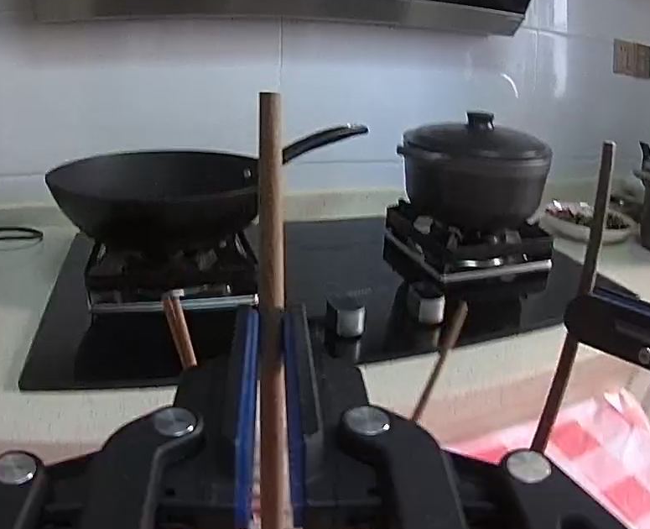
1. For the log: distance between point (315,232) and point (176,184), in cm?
25.8 cm
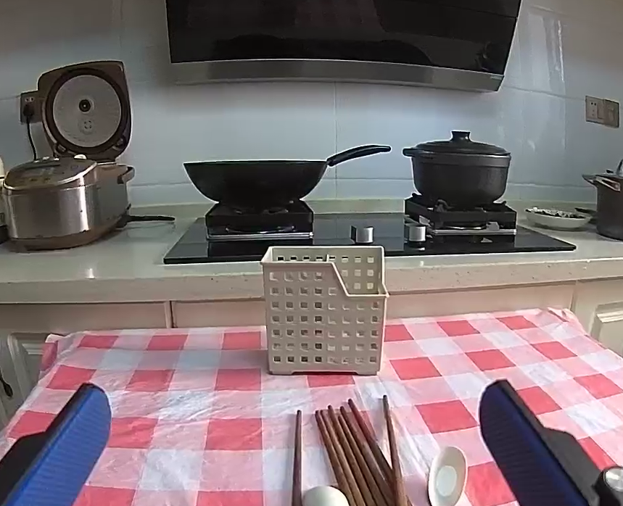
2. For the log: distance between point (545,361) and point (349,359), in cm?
28.2 cm
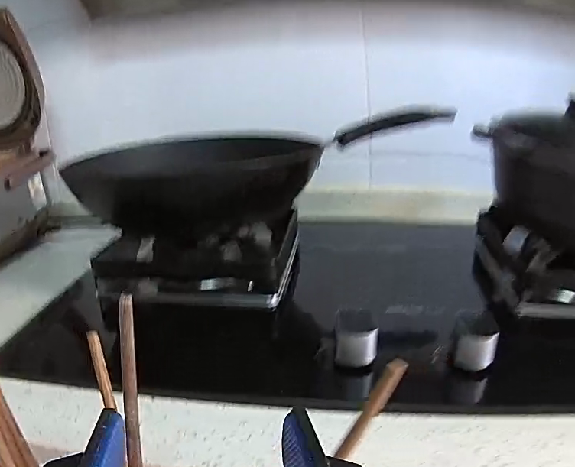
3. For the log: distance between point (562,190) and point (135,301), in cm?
47.0 cm
